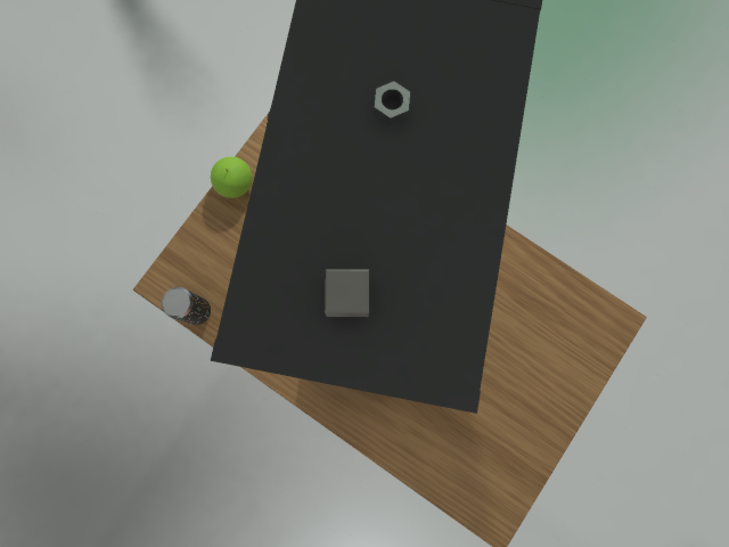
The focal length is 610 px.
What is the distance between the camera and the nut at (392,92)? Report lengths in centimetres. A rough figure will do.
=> 46 cm.
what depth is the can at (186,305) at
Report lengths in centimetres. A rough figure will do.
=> 101 cm.
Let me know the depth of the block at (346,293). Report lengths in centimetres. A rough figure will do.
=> 41 cm.
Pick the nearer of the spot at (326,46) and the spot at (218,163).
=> The spot at (326,46).
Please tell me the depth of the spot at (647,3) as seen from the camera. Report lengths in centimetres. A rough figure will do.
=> 199 cm.
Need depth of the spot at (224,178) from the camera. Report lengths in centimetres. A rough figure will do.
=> 111 cm.
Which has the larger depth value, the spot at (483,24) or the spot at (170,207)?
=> The spot at (170,207).
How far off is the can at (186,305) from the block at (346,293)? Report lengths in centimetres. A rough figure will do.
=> 66 cm.
